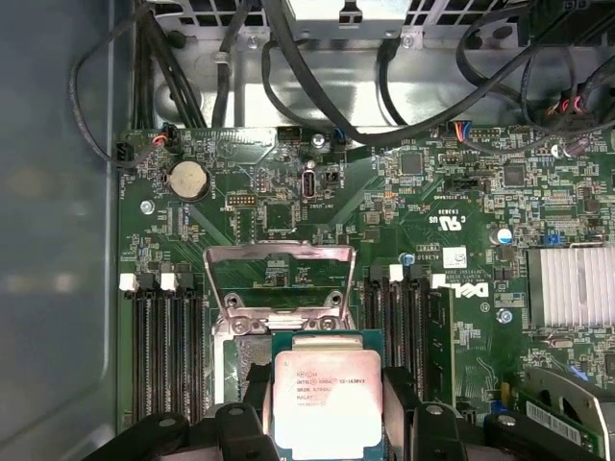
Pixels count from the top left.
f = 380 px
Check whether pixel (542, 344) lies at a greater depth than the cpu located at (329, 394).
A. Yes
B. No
A
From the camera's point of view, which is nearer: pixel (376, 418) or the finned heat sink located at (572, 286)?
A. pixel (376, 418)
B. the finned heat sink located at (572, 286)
A
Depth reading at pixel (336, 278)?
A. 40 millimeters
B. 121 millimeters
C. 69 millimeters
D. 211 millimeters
D
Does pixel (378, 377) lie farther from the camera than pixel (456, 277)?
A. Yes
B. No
B
